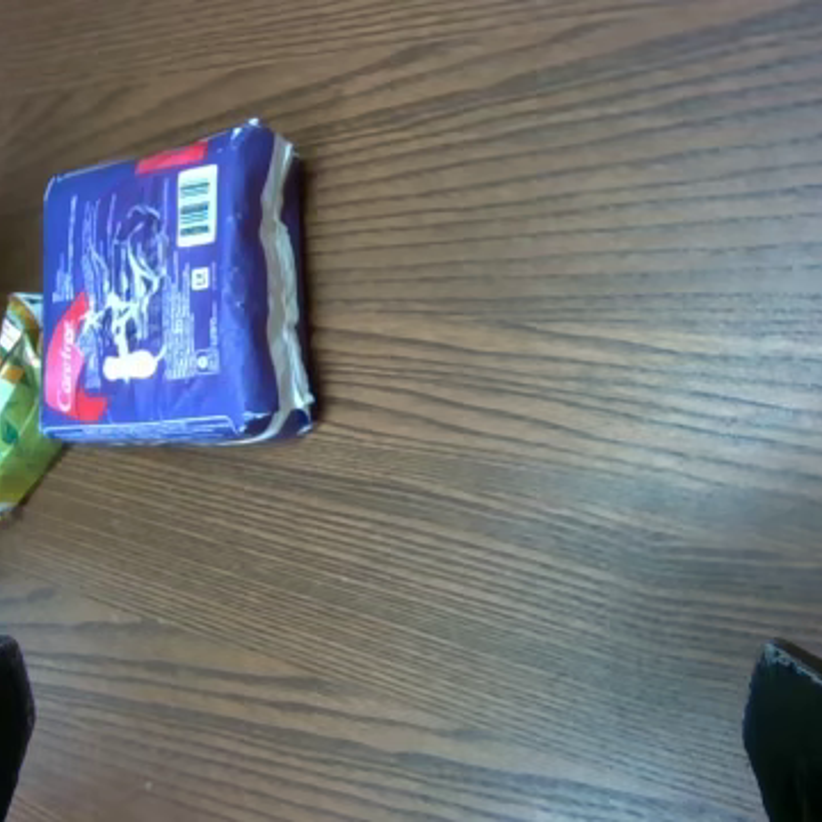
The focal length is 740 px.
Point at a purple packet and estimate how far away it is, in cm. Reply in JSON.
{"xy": [174, 307], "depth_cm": 30.4}
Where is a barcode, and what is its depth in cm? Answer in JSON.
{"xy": [199, 179], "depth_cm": 30.3}
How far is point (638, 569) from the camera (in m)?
0.270
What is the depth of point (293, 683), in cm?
33.6
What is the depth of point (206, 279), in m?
0.297
